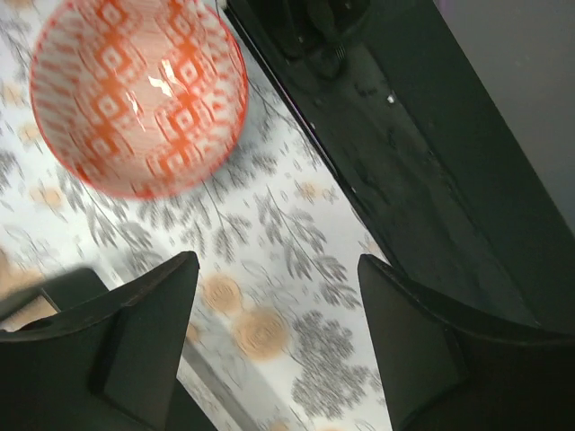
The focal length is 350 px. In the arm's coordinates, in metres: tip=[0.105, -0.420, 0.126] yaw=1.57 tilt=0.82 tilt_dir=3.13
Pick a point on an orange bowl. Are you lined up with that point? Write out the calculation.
Orange bowl: pixel (138, 81)
Where the gripper would land, going straight down: (278, 234)
Error right in the picture: about -0.091 m
Error up in the picture: about 0.102 m
Picture right, in the arm's axes = (cos(yaw), sin(yaw)) = (cos(1.57), sin(1.57)) = (0.001, 1.000)
Picture up, in the arm's axes = (-sin(yaw), cos(yaw)) = (-1.000, 0.001)
Move = error right * picture right + error up * picture up = -0.091 * (0.001, 1.000) + 0.102 * (-1.000, 0.001) = (-0.102, -0.091) m
Target = tip + move = (0.105, -0.420) + (-0.102, -0.091) = (0.003, -0.511) m
Distance to move = sqrt((-0.102)^2 + (-0.091)^2) = 0.137 m
Lined up (within 0.02 m)? 0.137 >= 0.02, so no
